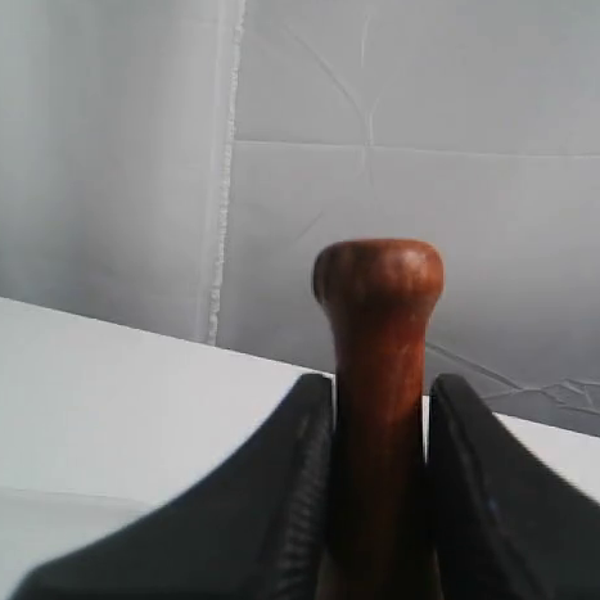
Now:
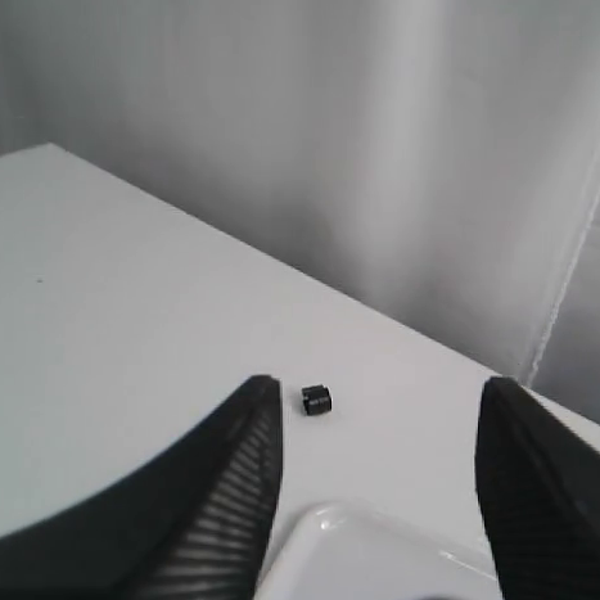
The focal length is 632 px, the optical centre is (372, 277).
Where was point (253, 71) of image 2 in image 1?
out of view
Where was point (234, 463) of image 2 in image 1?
on the gripper
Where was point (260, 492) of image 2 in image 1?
on the gripper
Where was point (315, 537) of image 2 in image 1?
out of view
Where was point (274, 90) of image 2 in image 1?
out of view
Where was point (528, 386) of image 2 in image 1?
[212, 352]
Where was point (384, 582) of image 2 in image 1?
out of view
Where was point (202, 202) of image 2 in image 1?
out of view
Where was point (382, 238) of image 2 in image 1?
[8, 203]
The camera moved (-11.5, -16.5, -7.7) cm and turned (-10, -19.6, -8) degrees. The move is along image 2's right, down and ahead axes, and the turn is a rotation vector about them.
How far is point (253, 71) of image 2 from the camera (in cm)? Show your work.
In image 1: out of view, so can't triangulate
Estimated depth ≈ 72.5 cm
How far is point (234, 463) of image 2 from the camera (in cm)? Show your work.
In image 1: it moves with the camera, so can't triangulate
Estimated depth ≈ 8.5 cm
